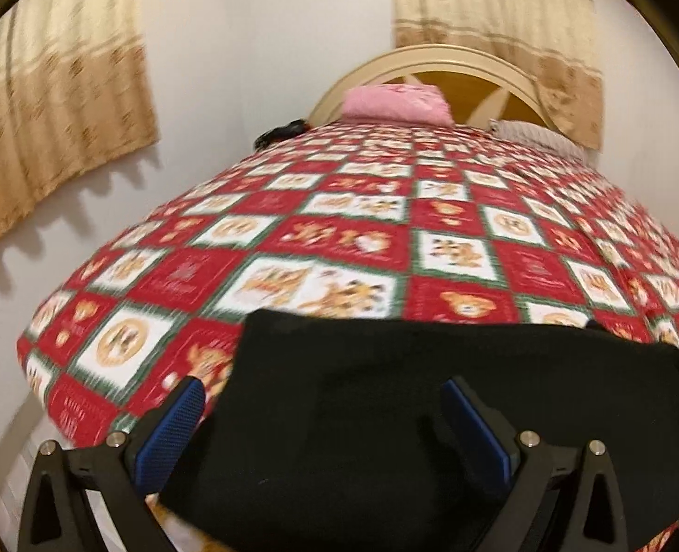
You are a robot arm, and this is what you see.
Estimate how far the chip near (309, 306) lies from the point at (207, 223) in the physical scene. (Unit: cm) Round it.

No chip in view, so I can't say.

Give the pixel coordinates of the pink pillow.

(397, 103)

